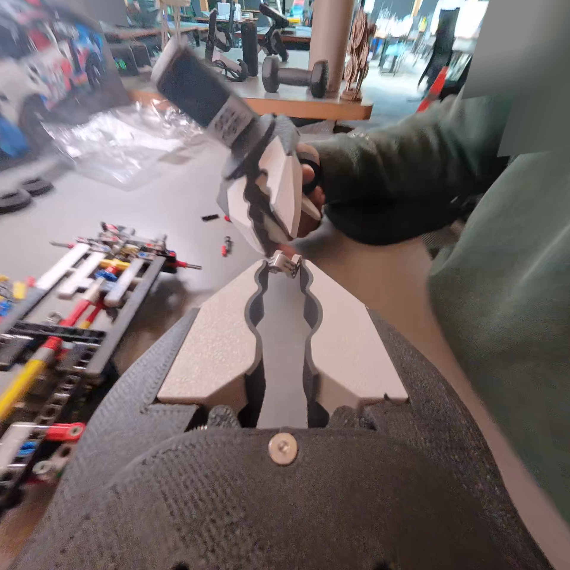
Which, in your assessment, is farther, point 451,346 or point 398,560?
point 451,346

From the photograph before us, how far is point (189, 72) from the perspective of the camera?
0.612ft

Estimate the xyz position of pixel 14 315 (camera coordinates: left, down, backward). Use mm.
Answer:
(179, 20, -158)

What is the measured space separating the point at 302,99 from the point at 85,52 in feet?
1.39

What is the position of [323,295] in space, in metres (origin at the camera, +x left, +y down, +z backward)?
(-0.017, 0.005, -0.103)

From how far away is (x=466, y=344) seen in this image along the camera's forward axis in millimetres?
205

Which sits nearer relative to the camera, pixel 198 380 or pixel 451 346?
pixel 198 380

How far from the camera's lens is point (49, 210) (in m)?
0.34

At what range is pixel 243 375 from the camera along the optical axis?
0.07 metres

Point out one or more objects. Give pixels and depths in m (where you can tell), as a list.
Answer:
- small grey lego connector (285, 264): 0.137 m
- clear plastic bag (123, 145)
- dumbbell (293, 77): 0.557 m
- grey table (172, 200): 0.366 m
- long lego chassis (77, 308): 0.172 m

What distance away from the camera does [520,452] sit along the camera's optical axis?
0.16 m

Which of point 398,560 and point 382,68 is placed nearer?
point 398,560

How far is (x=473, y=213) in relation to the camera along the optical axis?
241 mm

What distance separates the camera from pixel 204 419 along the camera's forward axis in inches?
2.50

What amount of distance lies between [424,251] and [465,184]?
0.429 ft

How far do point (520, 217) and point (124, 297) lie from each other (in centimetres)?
33.9

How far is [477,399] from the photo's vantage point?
0.628 feet

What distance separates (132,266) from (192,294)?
59 mm
